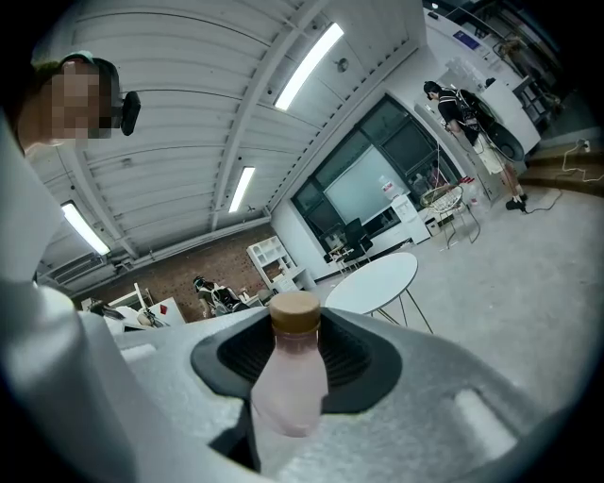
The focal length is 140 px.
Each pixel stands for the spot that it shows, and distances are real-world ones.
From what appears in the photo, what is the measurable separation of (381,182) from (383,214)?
2.785ft

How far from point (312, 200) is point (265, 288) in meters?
2.690

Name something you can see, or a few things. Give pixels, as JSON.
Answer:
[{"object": "container", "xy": [285, 388]}]

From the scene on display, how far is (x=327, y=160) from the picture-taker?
3.197 m

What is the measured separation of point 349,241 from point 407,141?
2259 mm

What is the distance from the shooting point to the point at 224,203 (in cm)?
295.1

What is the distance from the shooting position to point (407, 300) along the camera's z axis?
46.42 inches

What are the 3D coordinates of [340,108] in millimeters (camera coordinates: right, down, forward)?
(793, -2504, 2172)

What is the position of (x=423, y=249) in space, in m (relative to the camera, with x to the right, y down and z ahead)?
(1.857, 0.181, 1.751)

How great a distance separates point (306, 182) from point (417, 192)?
2.677m

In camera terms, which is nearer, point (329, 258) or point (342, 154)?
point (342, 154)

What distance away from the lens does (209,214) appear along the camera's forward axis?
2981mm

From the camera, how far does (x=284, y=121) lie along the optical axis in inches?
76.45

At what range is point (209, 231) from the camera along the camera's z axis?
3.492m

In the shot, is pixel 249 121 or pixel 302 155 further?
pixel 302 155

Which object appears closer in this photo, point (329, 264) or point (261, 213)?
point (329, 264)

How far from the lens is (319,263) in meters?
3.806

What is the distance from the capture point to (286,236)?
4326 millimetres
